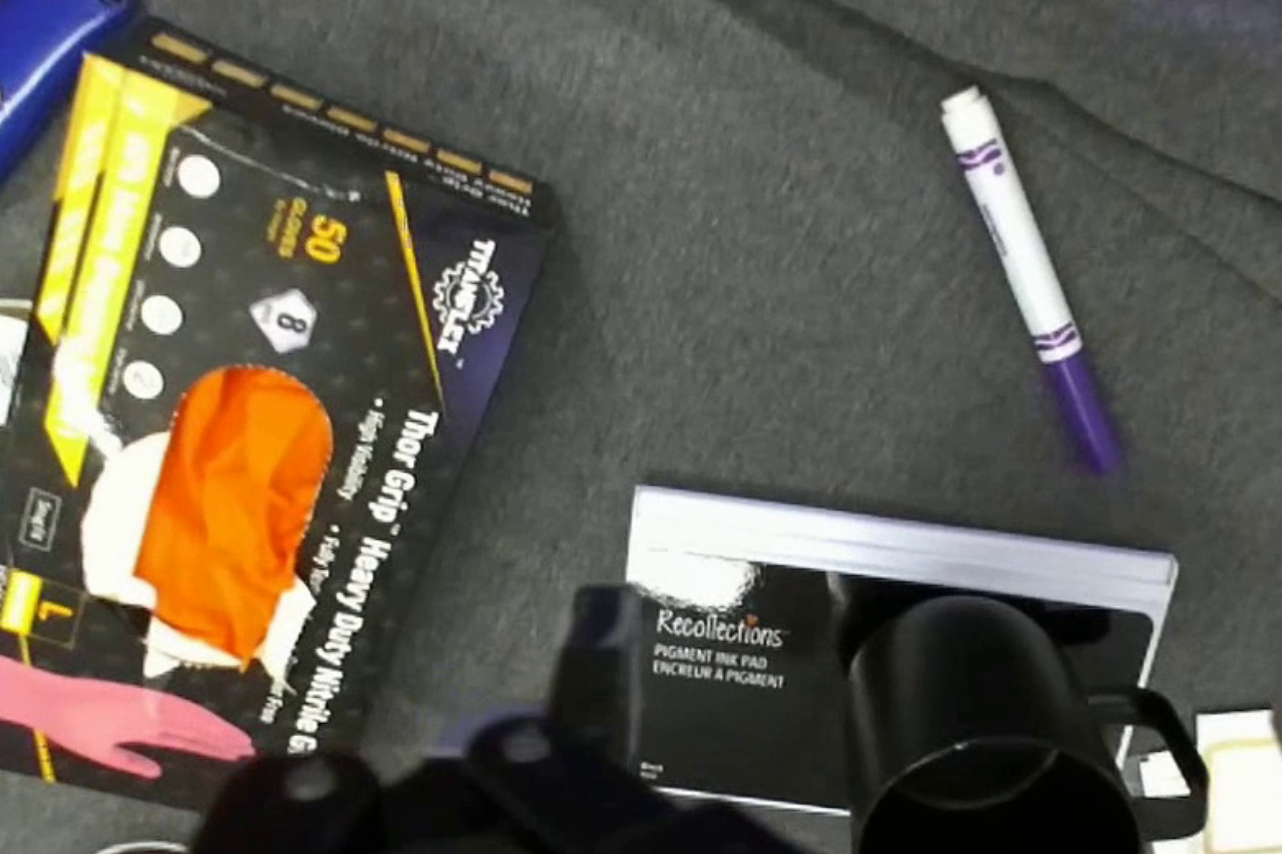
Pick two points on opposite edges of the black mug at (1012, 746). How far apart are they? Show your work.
Actual span ≈ 10.7 cm
Endpoints: (850, 752), (1191, 741)
Apparent span = √((1191 - 850)² + (752 - 741)²) = 341 px
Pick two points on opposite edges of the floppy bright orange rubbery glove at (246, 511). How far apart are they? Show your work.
Actual span ≈ 4.3 cm
Endpoints: (158, 486), (304, 528)
Apparent span = √((304 - 158)² + (528 - 486)²) = 152 px
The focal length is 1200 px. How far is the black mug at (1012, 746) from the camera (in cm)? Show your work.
Depth = focal length × actual span / apparent span = 1200 × 10.7 / 341 = 37.7 cm
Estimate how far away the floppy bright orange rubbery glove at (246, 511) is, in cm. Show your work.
Depth = focal length × actual span / apparent span = 1200 × 4.3 / 152 = 33.9 cm
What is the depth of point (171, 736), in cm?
40.0
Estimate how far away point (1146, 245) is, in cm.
40.0
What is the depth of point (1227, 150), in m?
0.375
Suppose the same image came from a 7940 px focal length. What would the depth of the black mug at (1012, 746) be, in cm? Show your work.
Depth = focal length × actual span / apparent span = 7940 × 10.7 / 341 = 249.1 cm
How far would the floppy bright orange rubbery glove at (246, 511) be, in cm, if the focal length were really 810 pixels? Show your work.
Depth = focal length × actual span / apparent span = 810 × 4.3 / 152 = 22.9 cm
